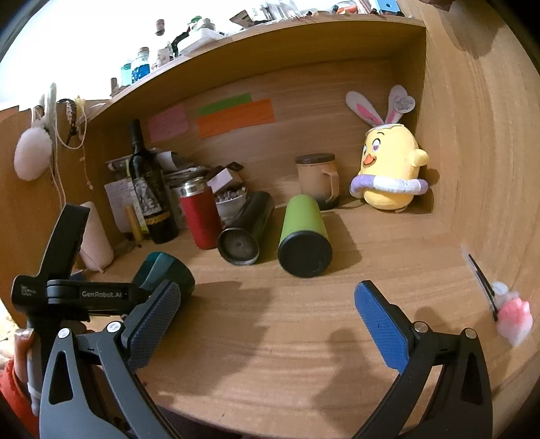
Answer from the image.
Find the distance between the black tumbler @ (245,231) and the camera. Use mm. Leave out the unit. 293
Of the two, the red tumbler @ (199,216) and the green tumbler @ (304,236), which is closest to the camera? green tumbler
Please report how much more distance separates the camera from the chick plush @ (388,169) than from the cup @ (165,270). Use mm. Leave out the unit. 101
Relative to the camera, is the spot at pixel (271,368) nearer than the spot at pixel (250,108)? yes
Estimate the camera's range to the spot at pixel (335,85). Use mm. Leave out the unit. 397
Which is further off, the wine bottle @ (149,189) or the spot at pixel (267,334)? wine bottle @ (149,189)
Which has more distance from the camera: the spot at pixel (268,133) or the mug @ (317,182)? spot at pixel (268,133)
